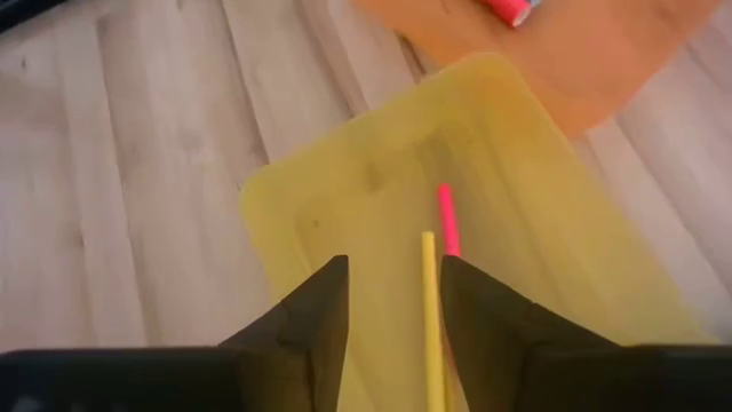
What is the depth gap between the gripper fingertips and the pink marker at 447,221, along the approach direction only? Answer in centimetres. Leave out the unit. 14.9
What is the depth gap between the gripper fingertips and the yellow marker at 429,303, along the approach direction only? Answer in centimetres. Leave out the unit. 11.9
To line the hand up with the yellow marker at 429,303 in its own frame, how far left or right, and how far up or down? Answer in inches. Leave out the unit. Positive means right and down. [1.4, 3.8]
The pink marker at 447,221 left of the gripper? no
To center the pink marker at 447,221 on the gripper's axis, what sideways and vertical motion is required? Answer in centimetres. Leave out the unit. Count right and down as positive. [5.0, 4.6]
